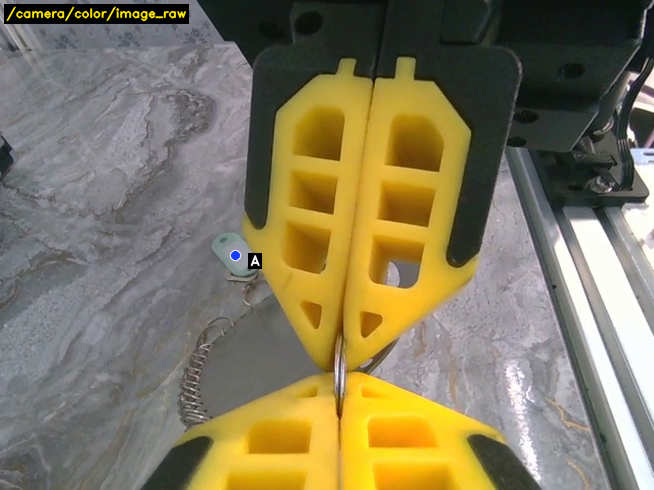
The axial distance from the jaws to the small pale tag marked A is 7.4 inches.
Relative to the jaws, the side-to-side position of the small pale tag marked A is 2.9 inches left.
